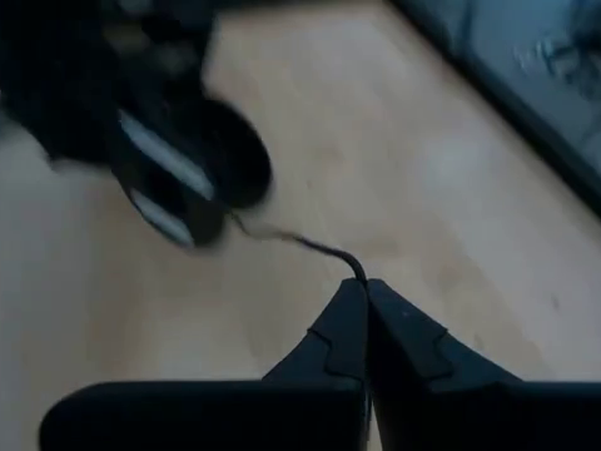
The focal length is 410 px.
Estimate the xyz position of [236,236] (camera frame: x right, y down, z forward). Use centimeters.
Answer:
(-4.7, 0.8, 30.6)

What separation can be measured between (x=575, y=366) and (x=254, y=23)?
457 mm

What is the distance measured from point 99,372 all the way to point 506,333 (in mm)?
261

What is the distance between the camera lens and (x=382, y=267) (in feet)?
0.968

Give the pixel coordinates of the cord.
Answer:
[297, 241]

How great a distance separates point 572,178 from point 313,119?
0.778 ft

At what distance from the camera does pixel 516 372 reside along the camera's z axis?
0.254 m

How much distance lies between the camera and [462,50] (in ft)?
1.387

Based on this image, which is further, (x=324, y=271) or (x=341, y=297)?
(x=324, y=271)

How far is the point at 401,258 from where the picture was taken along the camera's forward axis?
0.984ft

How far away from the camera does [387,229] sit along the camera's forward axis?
31.4cm

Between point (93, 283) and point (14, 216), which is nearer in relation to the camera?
point (93, 283)

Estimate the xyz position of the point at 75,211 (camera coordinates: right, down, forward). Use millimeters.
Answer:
(-167, -11, 313)

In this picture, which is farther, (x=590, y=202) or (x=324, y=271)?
(x=590, y=202)

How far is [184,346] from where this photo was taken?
258mm

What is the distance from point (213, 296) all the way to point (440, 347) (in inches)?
8.97

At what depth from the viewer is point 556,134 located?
14.32 inches

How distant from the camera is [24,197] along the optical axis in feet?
1.047
